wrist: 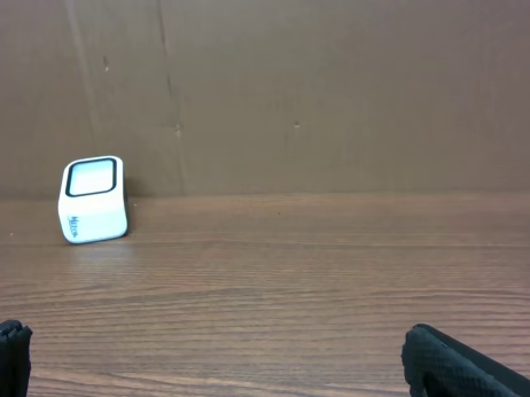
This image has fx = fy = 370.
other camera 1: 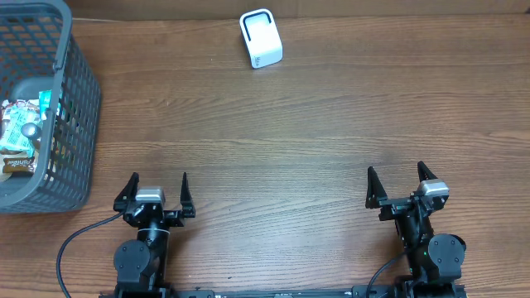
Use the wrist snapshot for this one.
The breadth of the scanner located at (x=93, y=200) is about 92mm.
